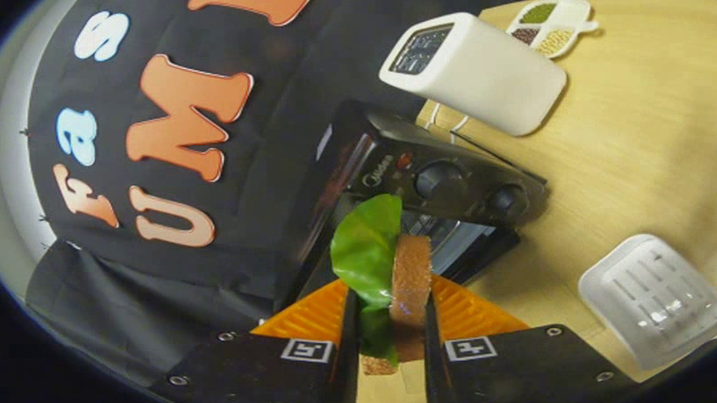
The depth at the spot at (381, 90) is 620 mm.
By my estimate, the spot at (351, 315) is 110 mm from the camera.
Looking at the spot at (477, 10) and the spot at (228, 208), the camera sits closer to the spot at (477, 10).
Comparing the spot at (159, 195) and the spot at (625, 114), the smaller distance from the camera belongs to the spot at (625, 114).
In this image, the depth of the spot at (216, 98) is roughly 607 mm.
The distance of the spot at (228, 208) from the spot at (625, 114) is about 880 mm.
